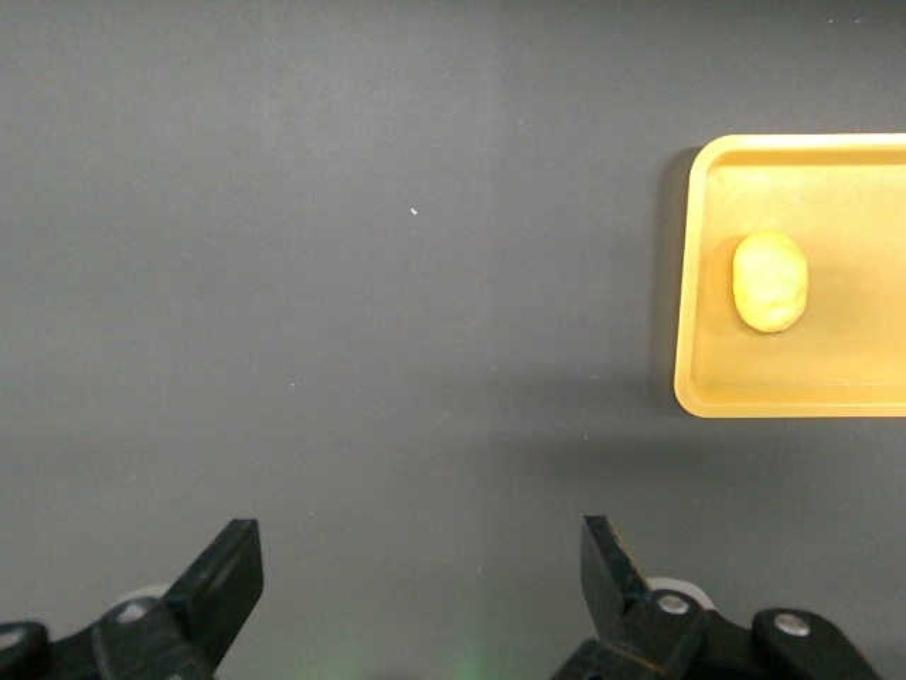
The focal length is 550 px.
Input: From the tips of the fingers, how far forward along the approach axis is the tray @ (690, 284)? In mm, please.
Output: 359
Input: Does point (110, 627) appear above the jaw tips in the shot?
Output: no
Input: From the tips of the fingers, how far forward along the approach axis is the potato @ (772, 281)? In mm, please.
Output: 327
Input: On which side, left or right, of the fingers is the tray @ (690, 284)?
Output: right
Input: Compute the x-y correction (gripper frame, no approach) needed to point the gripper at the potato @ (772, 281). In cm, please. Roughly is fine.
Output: 29 to the right; 9 up
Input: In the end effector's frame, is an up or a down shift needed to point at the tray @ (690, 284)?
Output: up
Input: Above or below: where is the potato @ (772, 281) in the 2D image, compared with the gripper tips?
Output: above
